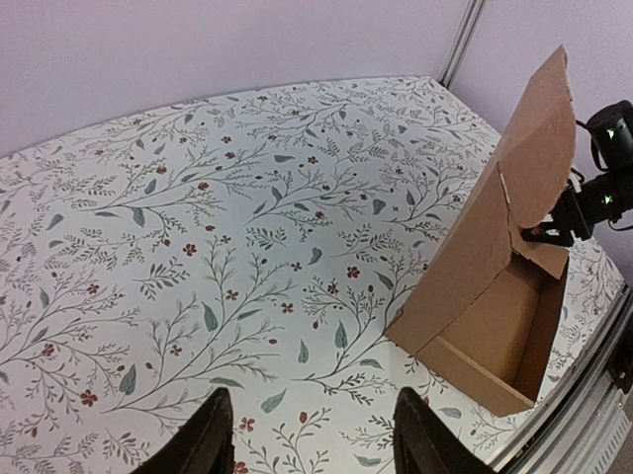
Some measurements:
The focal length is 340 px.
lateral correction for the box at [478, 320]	Right.
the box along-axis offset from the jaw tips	9.5 inches.
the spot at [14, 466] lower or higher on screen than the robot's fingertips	Lower.
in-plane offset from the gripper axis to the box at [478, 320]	Right: 8.2 inches, down: 7.0 inches.
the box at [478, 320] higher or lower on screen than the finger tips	Higher.
